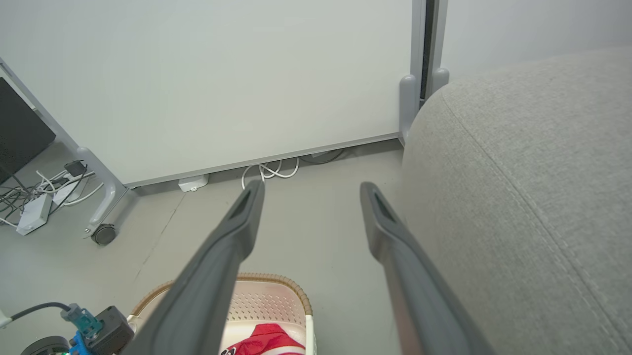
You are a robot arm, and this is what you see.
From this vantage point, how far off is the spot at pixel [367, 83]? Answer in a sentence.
I'd estimate 60.3 cm.

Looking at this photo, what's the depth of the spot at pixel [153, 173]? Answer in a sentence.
I'd estimate 78.0 cm.

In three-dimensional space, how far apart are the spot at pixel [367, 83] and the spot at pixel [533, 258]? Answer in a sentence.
They're about 53.3 cm apart.

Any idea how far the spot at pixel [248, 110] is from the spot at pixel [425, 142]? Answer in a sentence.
It comes to 47.8 cm.

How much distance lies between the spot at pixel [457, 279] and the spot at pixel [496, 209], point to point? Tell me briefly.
Best guess: 8.3 cm.

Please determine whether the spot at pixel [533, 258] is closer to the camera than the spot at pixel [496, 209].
Yes.

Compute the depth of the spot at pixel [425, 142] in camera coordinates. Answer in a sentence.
I'd say 31.2 cm.

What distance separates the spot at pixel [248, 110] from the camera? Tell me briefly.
Estimated at 64.2 cm.

